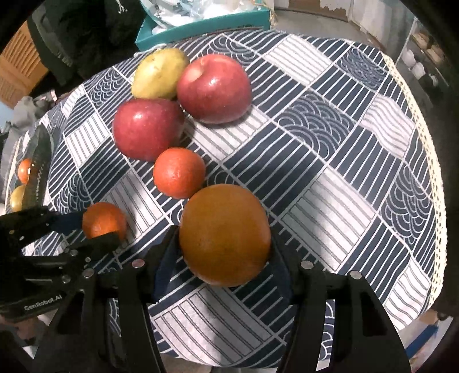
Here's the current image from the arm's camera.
If you read the photo like a line of Hebrew text, does the yellow-green pear come before or after the middle? after
If objects in the photo were listed from top to bottom, which of the yellow-green pear or the reddish tangerine at pixel (179, 172) would come earlier? the yellow-green pear
